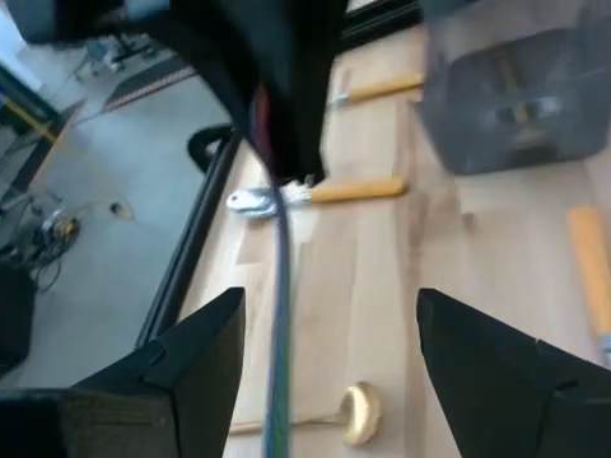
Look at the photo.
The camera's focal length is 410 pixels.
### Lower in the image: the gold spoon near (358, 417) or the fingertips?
The gold spoon near (358, 417) is lower in the image.

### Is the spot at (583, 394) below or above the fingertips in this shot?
The spot at (583, 394) appears below the fingertips in the shot.

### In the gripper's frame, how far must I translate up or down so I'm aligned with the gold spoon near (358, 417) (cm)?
The gripper should go 14.2 centimeters down.

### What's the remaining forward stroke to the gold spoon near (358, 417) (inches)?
The gold spoon near (358, 417): 4.2 inches.

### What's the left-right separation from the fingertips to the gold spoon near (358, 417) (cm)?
About 2.9 centimeters to the right.

